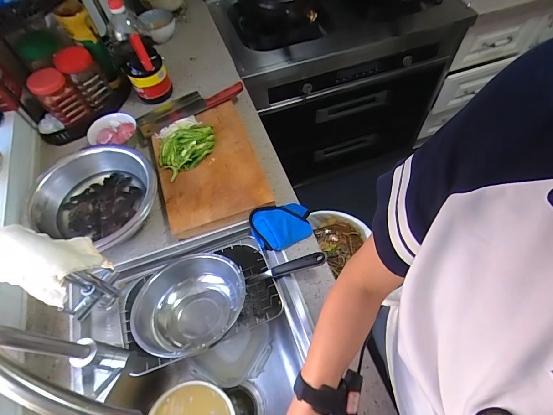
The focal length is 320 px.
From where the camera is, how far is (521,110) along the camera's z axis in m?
0.223

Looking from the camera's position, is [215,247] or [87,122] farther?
[87,122]

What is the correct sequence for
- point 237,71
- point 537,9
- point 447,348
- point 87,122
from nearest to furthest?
point 447,348 < point 87,122 < point 237,71 < point 537,9

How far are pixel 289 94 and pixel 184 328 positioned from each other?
0.861 metres

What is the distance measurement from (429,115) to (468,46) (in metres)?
0.322

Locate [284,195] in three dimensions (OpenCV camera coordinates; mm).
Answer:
(21, -30, 789)

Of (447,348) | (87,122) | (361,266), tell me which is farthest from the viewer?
(87,122)

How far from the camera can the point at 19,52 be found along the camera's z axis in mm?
832

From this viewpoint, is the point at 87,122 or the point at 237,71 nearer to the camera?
the point at 87,122

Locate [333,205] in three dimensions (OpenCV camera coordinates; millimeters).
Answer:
(338, -9, 1883)

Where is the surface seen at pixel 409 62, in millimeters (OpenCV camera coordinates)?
(514, -560, 1222)

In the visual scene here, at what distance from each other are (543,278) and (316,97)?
43.20 inches

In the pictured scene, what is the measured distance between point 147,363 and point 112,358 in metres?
0.074

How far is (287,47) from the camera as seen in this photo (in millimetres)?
1105

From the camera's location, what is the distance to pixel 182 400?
0.714 meters

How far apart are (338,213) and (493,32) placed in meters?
1.099

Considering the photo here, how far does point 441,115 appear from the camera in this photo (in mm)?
1555

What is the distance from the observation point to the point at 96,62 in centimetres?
86.5

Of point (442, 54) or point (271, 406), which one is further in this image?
point (442, 54)

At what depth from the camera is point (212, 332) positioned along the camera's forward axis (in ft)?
2.158

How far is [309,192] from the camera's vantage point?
1.744m

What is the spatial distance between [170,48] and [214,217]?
0.646m

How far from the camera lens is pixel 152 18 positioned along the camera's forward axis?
3.684ft
